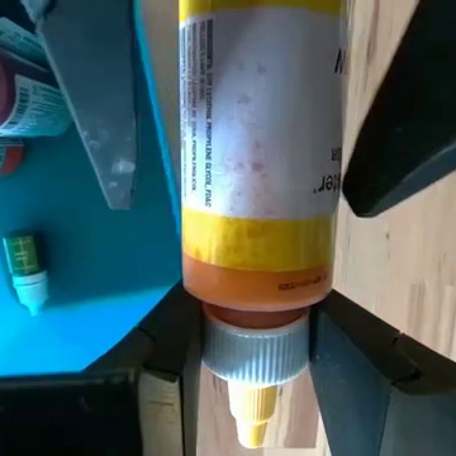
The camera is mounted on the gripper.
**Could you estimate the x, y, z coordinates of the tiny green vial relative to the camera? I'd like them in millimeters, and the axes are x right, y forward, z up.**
-110, 220, -20

